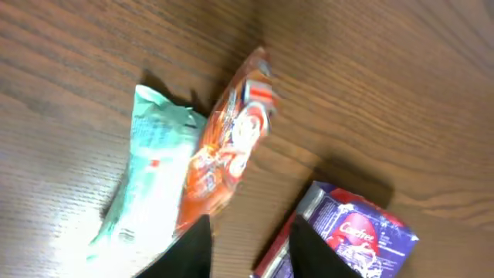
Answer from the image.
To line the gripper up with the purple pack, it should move 10.9 cm to the right and 10.3 cm down.
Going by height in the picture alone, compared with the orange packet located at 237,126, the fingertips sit lower.
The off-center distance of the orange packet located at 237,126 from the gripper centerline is 0.5 cm to the left.
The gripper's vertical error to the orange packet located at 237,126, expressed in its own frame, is 1.7 cm up.
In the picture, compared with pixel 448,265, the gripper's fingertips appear higher.
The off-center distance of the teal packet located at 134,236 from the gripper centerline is 7.7 cm to the left.
